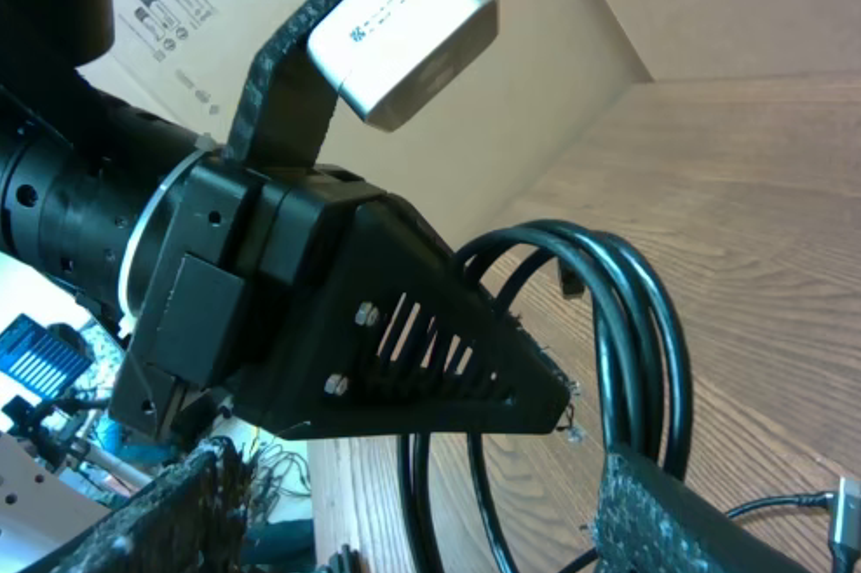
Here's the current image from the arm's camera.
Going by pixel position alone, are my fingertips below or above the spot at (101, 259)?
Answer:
below
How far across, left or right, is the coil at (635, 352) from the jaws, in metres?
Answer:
0.042 metres right
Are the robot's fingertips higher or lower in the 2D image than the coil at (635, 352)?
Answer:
lower
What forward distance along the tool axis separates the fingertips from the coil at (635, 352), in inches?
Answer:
1.0 inches
